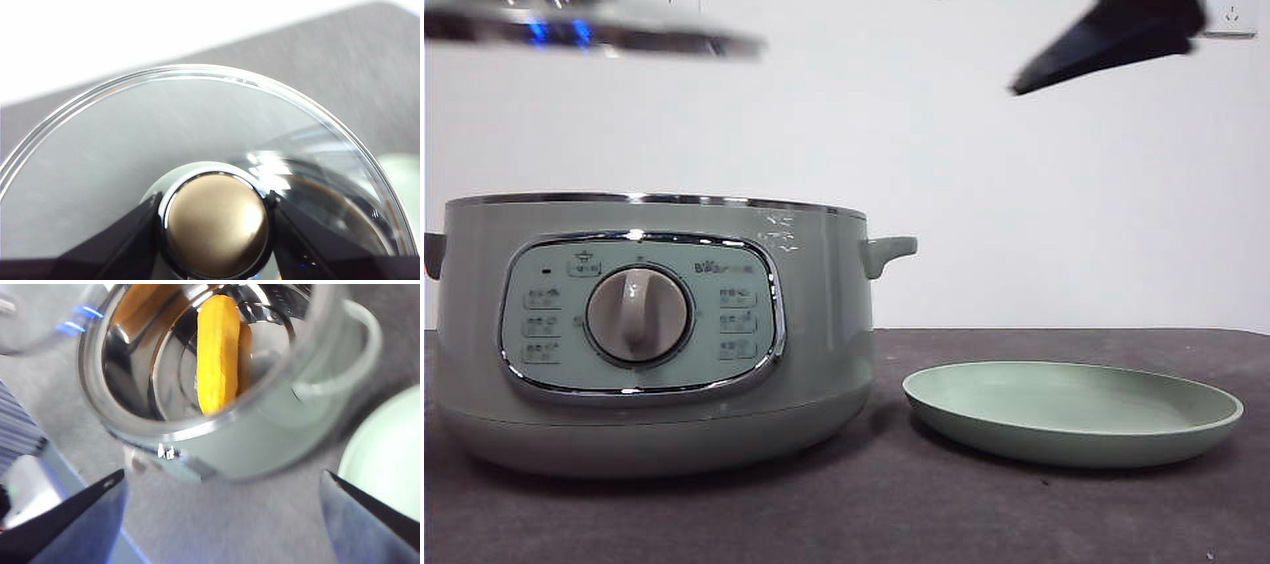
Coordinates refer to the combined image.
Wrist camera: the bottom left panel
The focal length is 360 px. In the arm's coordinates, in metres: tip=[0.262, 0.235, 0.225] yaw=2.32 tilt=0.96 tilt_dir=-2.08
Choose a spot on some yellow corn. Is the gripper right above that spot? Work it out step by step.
Yellow corn: pixel (218, 354)
Where the gripper would land: (321, 556)
Gap right in the image ~ -0.055 m
Gap up in the image ~ 0.161 m
Image right, in the arm's axes = (cos(yaw), sin(yaw)) = (cos(2.32), sin(2.32)) = (-0.681, 0.732)
Image up, in the arm's axes = (-sin(yaw), cos(yaw)) = (-0.732, -0.681)
Move = gap right * image right + gap up * image up = -0.055 * (-0.681, 0.732) + 0.161 * (-0.732, -0.681) = (-0.080, -0.150) m
Target = tip + move = (0.262, 0.235) + (-0.080, -0.150) = (0.182, 0.085) m
Distance to move = sqrt((-0.080)**2 + (-0.150)**2) = 0.170 m
Lined up (within 0.02 m)? 0.170 >= 0.02, so no
